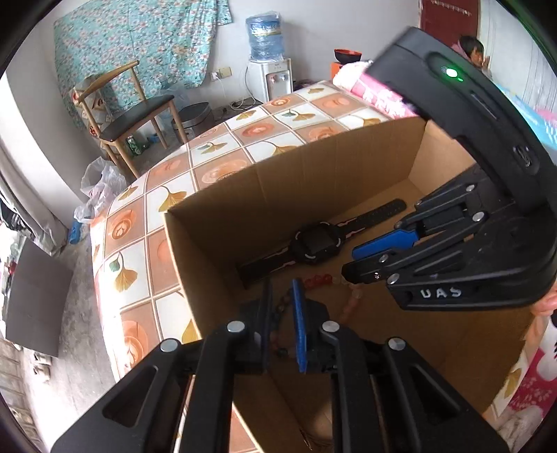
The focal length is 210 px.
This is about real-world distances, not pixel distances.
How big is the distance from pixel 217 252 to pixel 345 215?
13.0 cm

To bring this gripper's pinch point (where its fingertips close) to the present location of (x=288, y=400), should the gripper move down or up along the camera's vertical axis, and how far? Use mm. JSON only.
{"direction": "down", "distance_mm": 91}

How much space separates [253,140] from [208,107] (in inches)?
38.27

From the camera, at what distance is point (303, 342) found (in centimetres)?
6.9

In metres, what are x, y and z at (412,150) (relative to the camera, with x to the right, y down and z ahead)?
(0.148, -0.093, 0.190)

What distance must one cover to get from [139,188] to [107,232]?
0.089 meters

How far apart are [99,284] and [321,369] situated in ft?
0.954

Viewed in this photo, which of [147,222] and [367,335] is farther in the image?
[147,222]

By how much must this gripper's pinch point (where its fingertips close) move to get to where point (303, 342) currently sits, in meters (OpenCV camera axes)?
(0.009, 0.003, -0.061)

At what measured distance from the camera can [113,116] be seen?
2.902 ft

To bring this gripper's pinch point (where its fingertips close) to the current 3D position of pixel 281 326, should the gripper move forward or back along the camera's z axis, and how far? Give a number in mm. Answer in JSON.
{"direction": "forward", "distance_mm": 33}

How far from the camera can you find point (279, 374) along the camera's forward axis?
14.1cm

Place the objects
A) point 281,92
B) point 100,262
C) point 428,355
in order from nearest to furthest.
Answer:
point 428,355 < point 100,262 < point 281,92

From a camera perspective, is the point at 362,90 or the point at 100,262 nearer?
the point at 100,262

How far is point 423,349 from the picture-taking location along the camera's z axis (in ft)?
0.431

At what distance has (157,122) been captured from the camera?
100.6cm

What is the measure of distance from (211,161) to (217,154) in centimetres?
1.6

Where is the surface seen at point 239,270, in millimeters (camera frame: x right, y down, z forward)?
(-35, 32, 187)

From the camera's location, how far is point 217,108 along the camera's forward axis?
4.193 ft

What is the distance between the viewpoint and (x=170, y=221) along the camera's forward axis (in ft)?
0.372

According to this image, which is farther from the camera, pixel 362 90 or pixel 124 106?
pixel 124 106

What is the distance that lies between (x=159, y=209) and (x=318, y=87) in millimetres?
458

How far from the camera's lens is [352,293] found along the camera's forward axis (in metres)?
0.168

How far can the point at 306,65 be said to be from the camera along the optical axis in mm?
1243

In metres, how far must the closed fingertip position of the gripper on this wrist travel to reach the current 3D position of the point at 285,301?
0.049

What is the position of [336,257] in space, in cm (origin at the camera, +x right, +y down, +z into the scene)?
(5.3, 2.1, 19.1)

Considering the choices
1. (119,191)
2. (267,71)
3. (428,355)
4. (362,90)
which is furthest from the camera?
(267,71)
